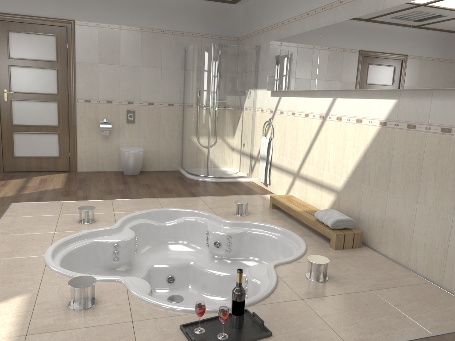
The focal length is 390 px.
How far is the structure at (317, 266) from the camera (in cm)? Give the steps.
Opposite edges: (317, 254), (317, 281)
Actual span ~ 18.3 cm
Span in the image = 281 - 254 = 27 px
Depth = focal length * actual span / span in the image = 390 * 18.3 / 27 = 264.3 cm
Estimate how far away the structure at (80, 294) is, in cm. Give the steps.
Opposite edges: (82, 275), (82, 309)
Actual span ~ 19.0 cm
Span in the image = 309 - 275 = 34 px
Depth = focal length * actual span / span in the image = 390 * 19.0 / 34 = 217.9 cm
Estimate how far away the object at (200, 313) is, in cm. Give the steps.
Opposite edges: (200, 300), (199, 334)
Actual span ~ 16.8 cm
Span in the image = sqrt((200 - 199)**2 + (334 - 300)**2) = 34 px
Depth = focal length * actual span / span in the image = 390 * 16.8 / 34 = 192.7 cm
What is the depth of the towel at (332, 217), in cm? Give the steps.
Opposite edges: (316, 211), (352, 228)
Actual span ~ 34.4 cm
Span in the image = sqrt((352 - 316)**2 + (228 - 211)**2) = 40 px
Depth = focal length * actual span / span in the image = 390 * 34.4 / 40 = 335.4 cm
